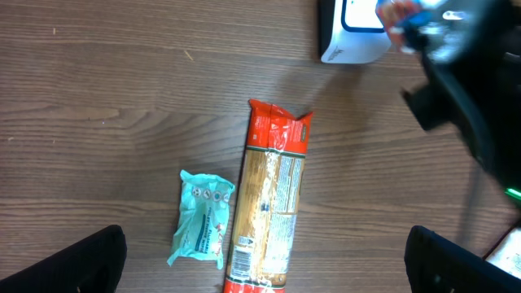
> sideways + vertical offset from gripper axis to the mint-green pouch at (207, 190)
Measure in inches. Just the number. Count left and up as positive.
(2.9, -5.4)
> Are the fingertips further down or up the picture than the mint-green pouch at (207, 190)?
down
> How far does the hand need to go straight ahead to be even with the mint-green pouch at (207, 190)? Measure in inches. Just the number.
8.7
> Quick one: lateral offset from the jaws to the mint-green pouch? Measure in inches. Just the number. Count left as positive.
2.9
